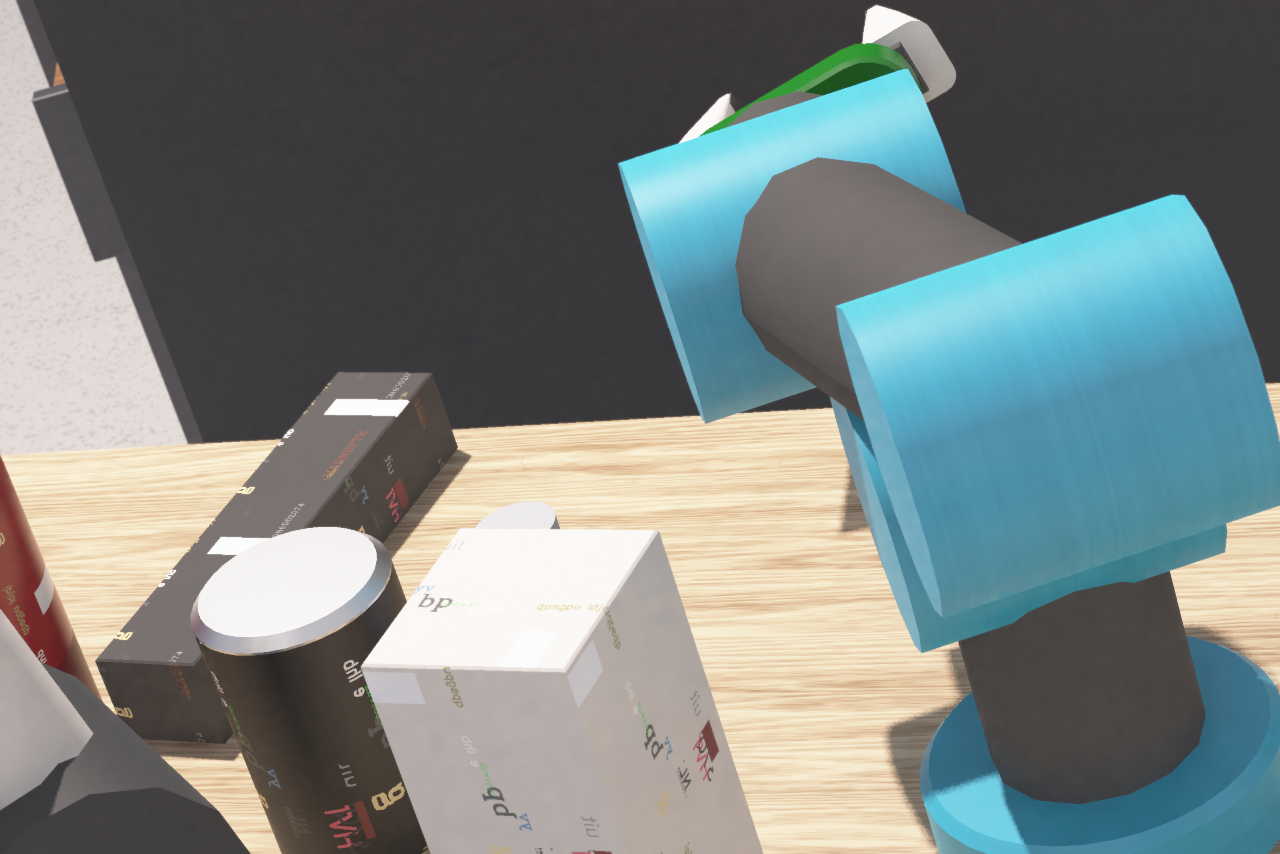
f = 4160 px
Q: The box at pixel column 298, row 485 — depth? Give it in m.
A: about 1.66 m
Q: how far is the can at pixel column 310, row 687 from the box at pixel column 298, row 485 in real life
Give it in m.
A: about 0.23 m
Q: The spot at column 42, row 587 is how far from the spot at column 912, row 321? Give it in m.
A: about 0.54 m
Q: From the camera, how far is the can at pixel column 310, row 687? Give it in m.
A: about 1.44 m
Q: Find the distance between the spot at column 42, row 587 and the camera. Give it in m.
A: about 1.59 m
